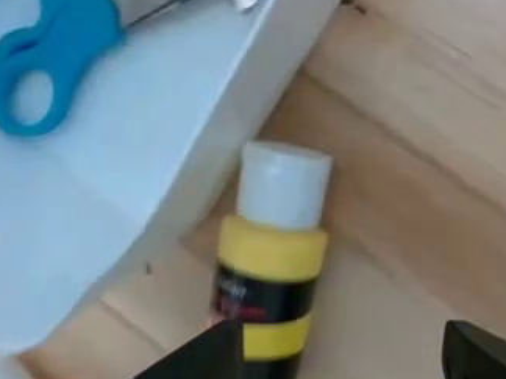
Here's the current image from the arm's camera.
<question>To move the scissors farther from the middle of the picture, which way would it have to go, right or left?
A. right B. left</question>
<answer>B</answer>
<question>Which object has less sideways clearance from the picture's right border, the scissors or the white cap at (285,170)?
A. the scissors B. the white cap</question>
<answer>B</answer>
